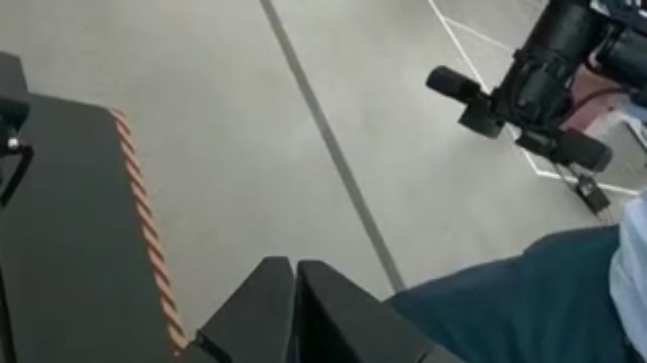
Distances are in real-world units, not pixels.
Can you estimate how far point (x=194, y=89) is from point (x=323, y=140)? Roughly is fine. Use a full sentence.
A string stretched from point (x=323, y=140) to point (x=194, y=89) would measure 0.6 meters.
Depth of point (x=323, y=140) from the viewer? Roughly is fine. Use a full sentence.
The camera depth at point (x=323, y=140) is 2.7 meters.
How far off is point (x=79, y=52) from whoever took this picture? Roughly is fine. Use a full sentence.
Looking through the camera, point (x=79, y=52) is about 2.0 meters away.
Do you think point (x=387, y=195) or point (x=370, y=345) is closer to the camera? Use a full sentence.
Of point (x=387, y=195) and point (x=370, y=345), the shallower in depth is point (x=370, y=345).
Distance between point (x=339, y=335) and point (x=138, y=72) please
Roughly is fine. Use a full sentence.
The real-world distance between point (x=339, y=335) and point (x=138, y=72) is approximately 2.2 meters.
